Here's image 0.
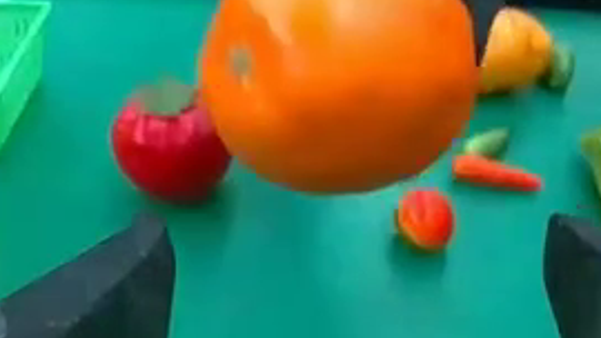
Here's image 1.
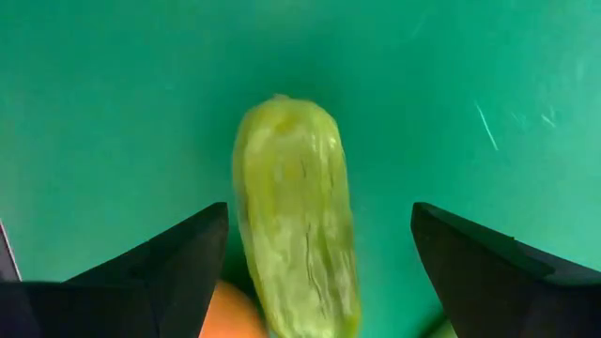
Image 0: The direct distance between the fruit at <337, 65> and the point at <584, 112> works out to 16.1 inches.
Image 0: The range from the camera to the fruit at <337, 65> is 6.4 inches.
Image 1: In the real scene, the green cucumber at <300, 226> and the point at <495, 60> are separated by 4.1 inches, point to point.
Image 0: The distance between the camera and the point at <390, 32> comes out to 6.5 inches.
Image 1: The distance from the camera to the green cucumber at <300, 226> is 4.3 inches.
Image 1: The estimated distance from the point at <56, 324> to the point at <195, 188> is 4.3 inches.
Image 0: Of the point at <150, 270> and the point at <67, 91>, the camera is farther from the point at <67, 91>.
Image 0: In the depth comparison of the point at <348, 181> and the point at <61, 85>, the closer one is the point at <348, 181>.
